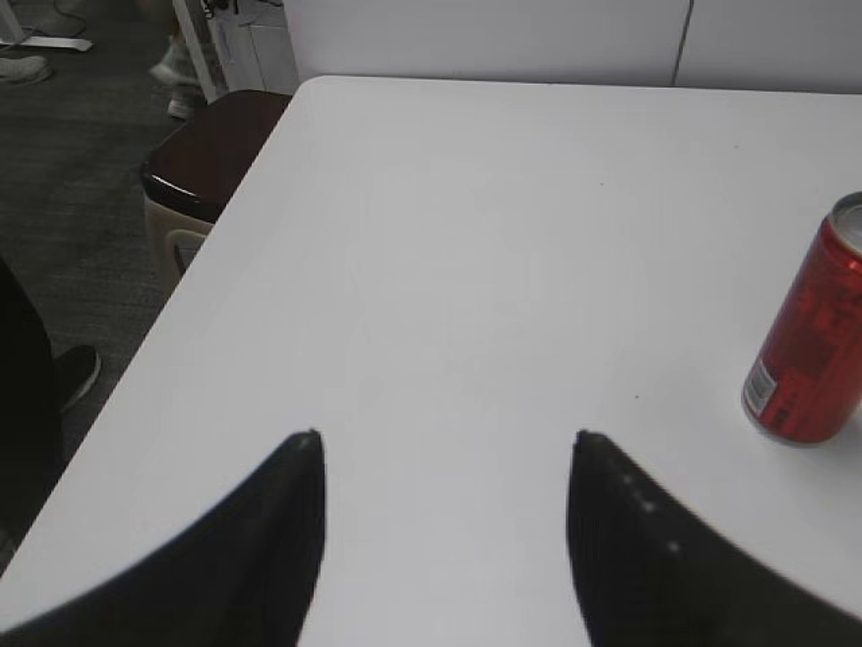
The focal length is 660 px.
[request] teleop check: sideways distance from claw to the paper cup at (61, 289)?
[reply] This photo doesn't show any paper cup.
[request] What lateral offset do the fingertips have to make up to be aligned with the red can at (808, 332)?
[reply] 17.4 centimetres right.
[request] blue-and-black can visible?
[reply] No.
